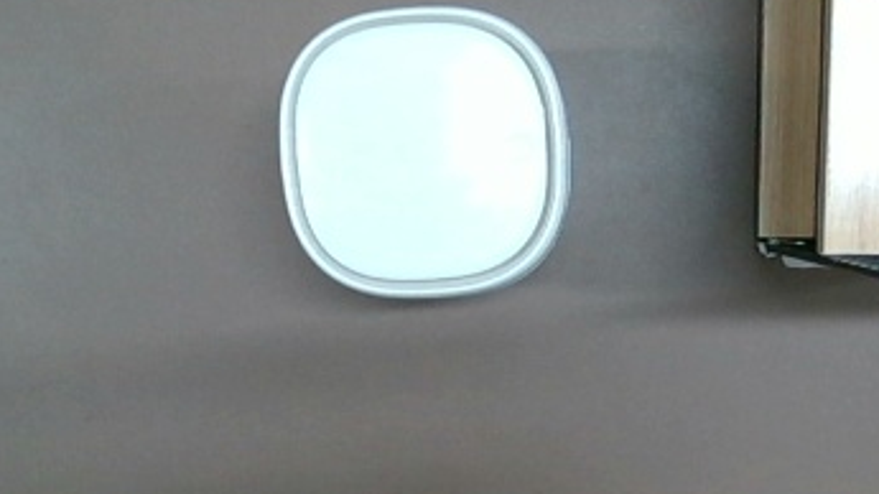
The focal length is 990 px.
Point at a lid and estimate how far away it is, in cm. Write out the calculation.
Location: (424, 128)
Opposite edges: (415, 11), (435, 296)
Apparent size = √((435 - 415)² + (296 - 11)²) = 286 px
Physical size ≈ 12.9 cm
Distance = focal length · physical size / apparent size = 990 · 12.9 / 286 = 44.7 cm
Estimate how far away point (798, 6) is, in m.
0.546
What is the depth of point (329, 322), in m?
0.598
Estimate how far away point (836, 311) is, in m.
0.592
